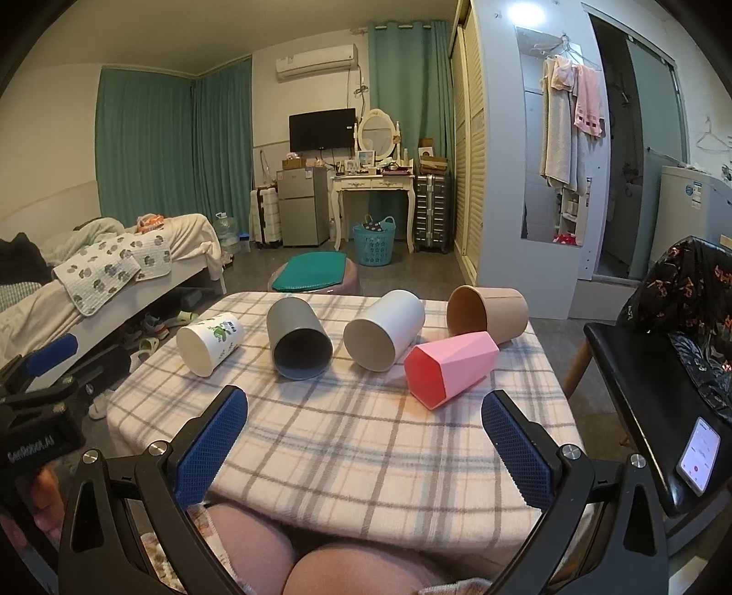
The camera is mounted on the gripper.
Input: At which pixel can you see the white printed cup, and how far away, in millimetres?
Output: (208, 342), 308 mm
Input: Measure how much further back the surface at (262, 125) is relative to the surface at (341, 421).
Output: The extra depth of the surface at (262, 125) over the surface at (341, 421) is 2375 mm.
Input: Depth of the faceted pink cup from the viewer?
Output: The z-distance from the camera to the faceted pink cup is 255 mm.
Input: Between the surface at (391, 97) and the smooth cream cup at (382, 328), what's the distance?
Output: Measured point to point, the surface at (391, 97) and the smooth cream cup at (382, 328) are 2897 mm apart.
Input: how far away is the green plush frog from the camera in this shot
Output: No green plush frog in view, so I can't say.
